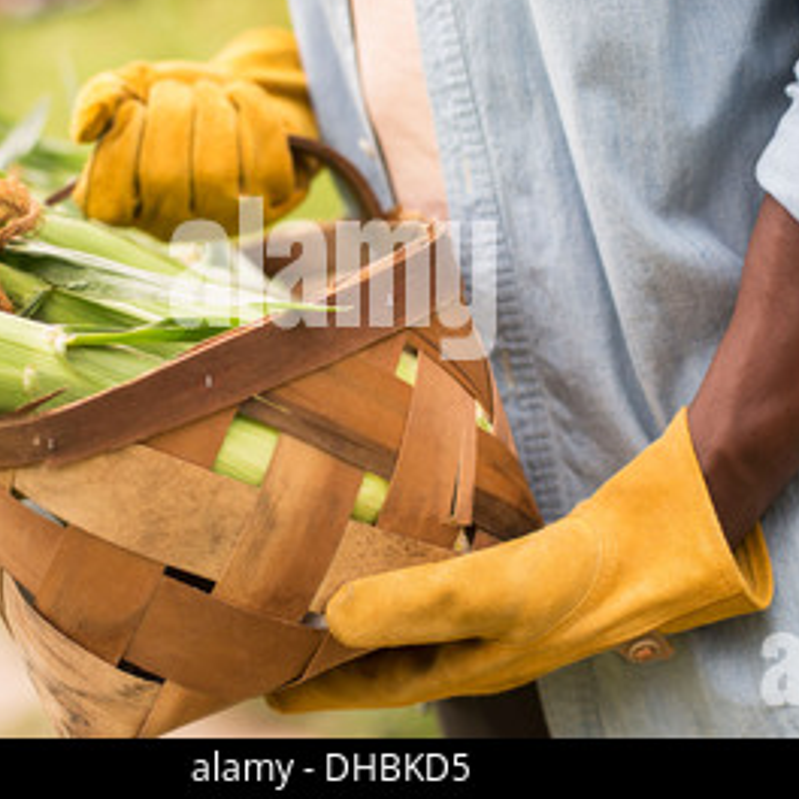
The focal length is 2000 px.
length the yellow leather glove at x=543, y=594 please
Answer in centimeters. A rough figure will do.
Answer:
25 centimeters
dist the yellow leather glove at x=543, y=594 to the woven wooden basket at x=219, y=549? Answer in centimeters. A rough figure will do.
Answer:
16 centimeters
